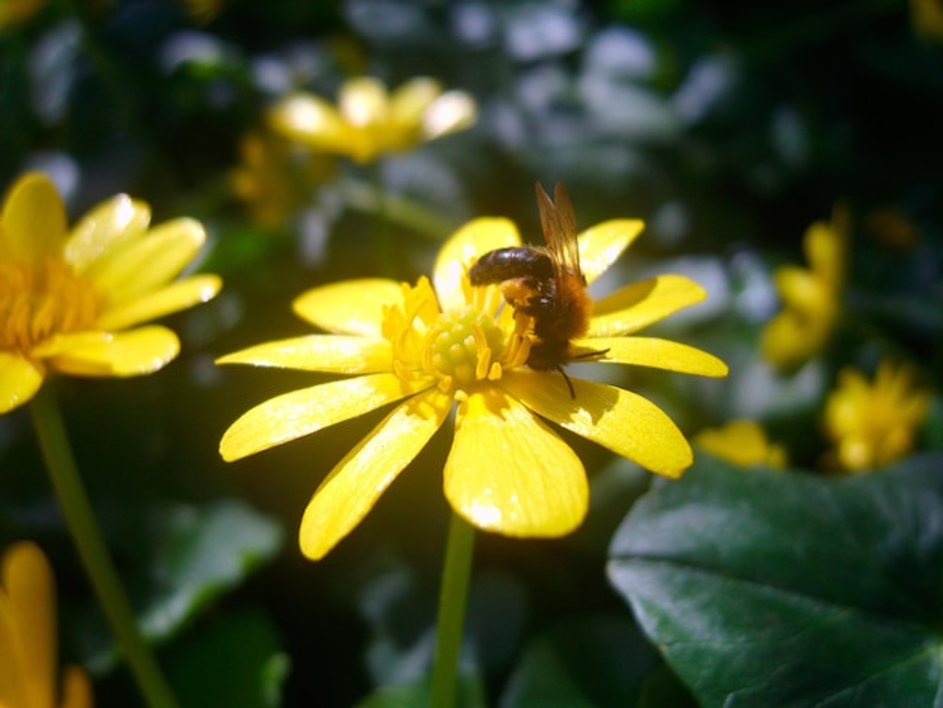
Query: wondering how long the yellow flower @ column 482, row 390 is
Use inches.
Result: 1.2
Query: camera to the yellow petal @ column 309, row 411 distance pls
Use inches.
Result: 3.2
